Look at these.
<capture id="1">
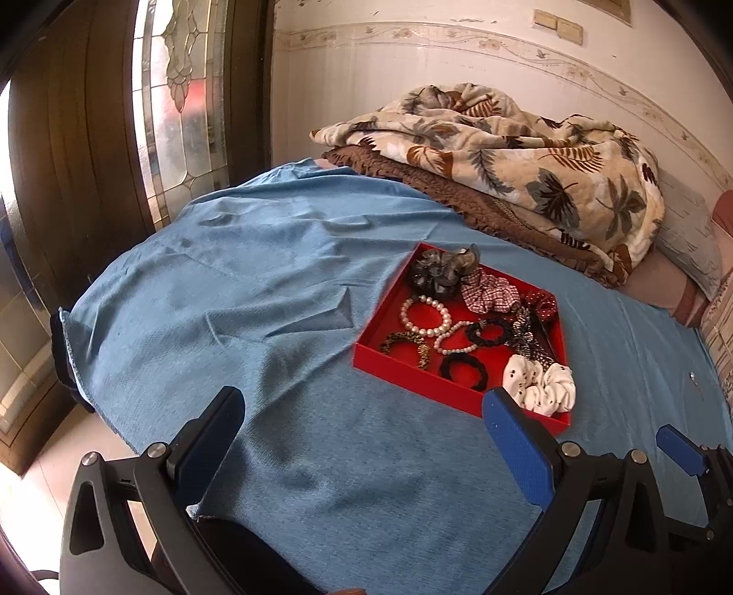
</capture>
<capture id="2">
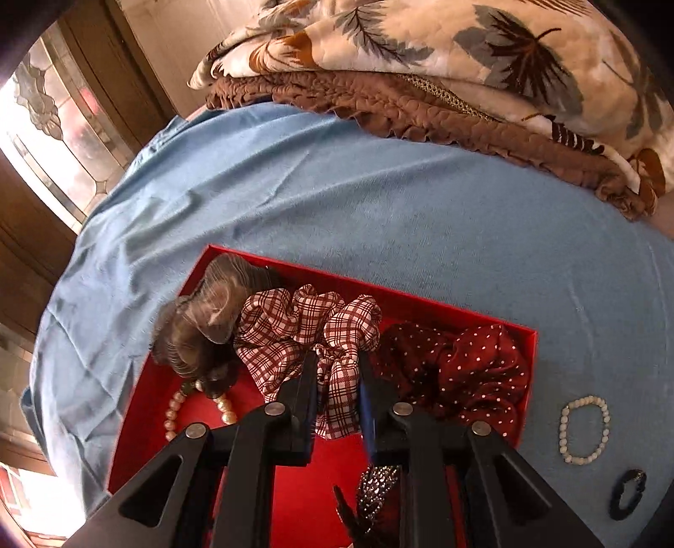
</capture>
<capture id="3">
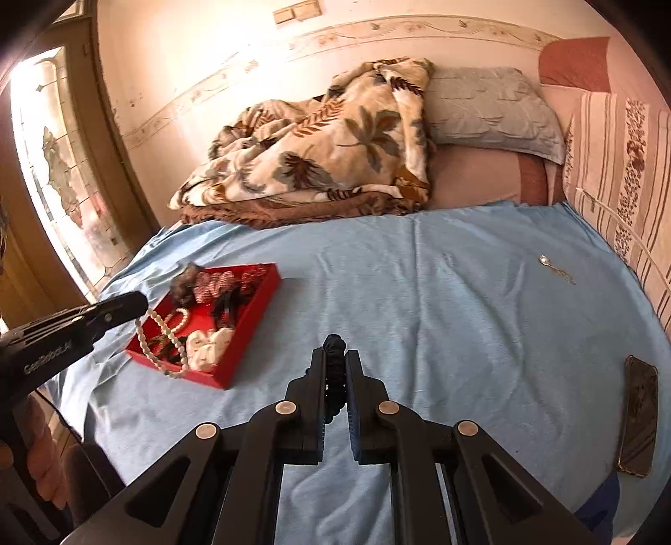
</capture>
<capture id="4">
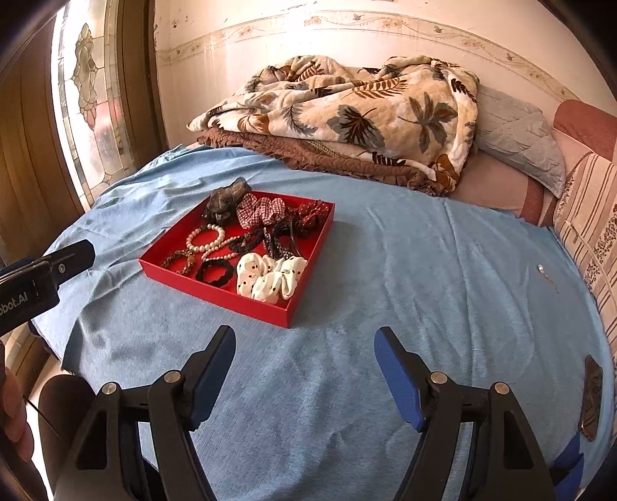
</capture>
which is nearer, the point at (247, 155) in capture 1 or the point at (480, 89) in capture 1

Looks like the point at (480, 89) in capture 1.

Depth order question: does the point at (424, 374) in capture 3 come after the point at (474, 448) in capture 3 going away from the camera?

Yep

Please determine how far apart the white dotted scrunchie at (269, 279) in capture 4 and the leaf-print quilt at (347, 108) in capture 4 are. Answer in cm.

Straight line: 47.3 cm.

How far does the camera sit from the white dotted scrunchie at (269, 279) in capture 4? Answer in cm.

That's 25.0 cm.

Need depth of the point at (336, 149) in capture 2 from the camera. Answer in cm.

About 27.1 cm from the camera.

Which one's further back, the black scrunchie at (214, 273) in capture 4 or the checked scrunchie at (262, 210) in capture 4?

I'd go with the checked scrunchie.

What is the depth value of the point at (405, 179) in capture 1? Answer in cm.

Looks like 65.0 cm.

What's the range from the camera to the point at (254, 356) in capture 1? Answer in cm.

Maybe 25.5 cm.

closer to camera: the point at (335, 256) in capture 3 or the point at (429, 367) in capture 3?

That's the point at (429, 367) in capture 3.

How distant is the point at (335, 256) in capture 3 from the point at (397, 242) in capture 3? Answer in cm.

12.0 cm or so.

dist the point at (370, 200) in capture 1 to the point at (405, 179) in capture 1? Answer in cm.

I'd say 13.3 cm.

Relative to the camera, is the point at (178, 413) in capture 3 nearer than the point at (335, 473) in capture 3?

Nope

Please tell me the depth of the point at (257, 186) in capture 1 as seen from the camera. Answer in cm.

About 57.8 cm from the camera.

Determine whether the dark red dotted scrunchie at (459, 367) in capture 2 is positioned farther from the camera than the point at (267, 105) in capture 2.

Nope

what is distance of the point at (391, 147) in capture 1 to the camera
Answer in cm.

About 60.7 cm from the camera.

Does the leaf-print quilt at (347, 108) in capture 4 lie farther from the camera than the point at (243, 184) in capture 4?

Yep

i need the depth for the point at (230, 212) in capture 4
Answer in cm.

37.7 cm.

